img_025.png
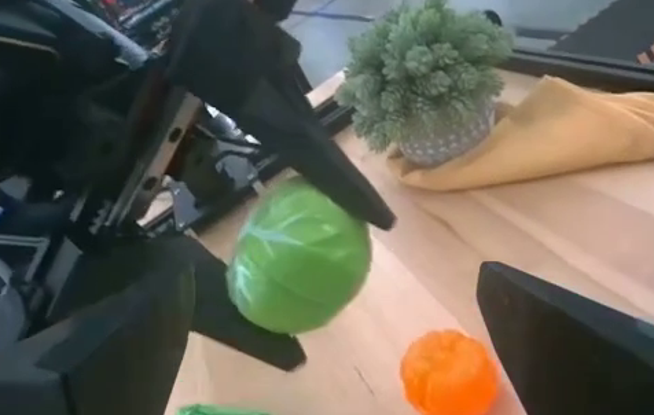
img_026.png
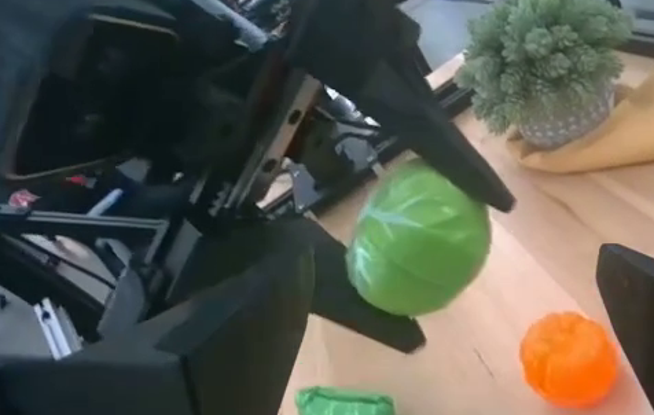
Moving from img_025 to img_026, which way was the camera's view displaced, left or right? left
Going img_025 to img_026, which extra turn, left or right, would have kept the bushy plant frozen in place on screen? right
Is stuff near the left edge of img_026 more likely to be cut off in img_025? yes
